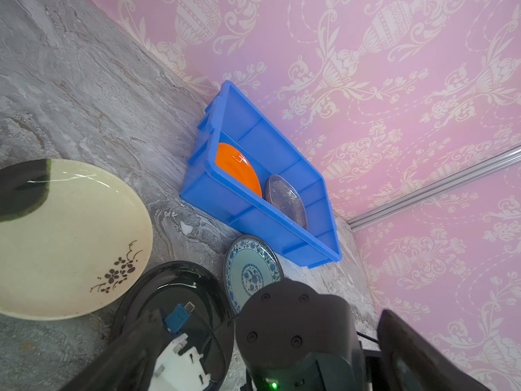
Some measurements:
end effector to the black round plate seen at (x=171, y=284) axial	140 mm
the dark motif seen at (x=13, y=193) forward distance from tips along the gripper's pointing direction	123 mm
lateral correction for the dark motif seen at (x=13, y=193)	233 mm left
